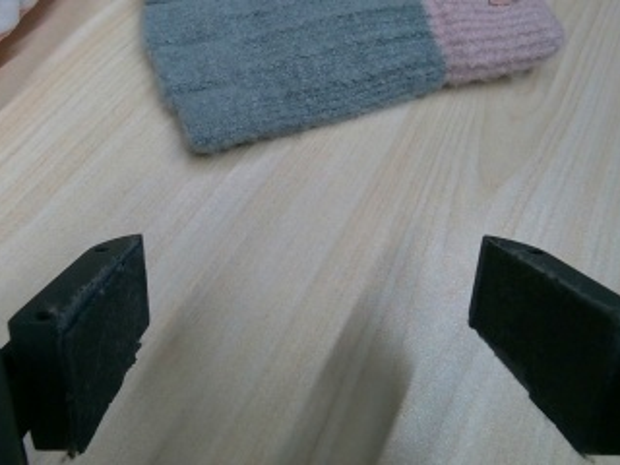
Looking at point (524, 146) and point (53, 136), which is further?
point (524, 146)

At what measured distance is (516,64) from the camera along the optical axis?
170 mm

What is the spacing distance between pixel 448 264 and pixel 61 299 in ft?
0.366

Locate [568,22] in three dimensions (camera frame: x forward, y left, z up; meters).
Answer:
(0.203, -0.118, 0.097)

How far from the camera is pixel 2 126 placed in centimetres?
12.9

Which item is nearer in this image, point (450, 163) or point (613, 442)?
point (613, 442)

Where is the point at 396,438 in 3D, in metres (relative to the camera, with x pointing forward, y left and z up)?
(0.113, -0.023, -0.054)

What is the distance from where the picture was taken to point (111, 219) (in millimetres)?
123

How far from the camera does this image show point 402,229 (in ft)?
0.459

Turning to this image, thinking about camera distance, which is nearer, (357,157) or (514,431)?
(514,431)

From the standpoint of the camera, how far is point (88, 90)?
0.461ft

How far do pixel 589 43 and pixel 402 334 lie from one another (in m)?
0.167

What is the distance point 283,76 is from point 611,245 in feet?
0.415

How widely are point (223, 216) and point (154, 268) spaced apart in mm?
27

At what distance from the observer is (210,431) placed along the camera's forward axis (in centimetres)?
10.5

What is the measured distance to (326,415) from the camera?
4.40 inches

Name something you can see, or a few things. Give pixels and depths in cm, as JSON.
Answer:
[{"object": "knit glove", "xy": [309, 59], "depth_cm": 14.9}]

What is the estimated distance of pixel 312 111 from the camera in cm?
14.7
